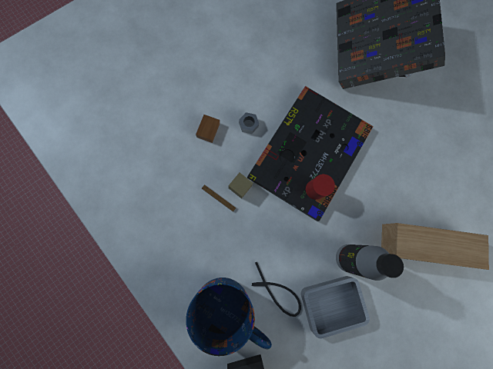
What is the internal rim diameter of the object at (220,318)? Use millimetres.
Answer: 92
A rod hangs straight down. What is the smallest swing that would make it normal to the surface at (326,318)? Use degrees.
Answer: 0
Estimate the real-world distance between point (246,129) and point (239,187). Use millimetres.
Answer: 109
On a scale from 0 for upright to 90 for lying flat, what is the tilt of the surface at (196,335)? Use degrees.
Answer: 2
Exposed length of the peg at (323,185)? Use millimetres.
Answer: 48
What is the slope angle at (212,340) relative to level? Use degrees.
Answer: 88
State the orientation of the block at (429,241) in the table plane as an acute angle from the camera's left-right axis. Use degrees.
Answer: 7
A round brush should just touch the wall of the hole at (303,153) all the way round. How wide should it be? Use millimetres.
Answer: 11
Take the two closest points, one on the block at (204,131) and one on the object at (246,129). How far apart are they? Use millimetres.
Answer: 35
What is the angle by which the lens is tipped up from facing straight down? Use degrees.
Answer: 11
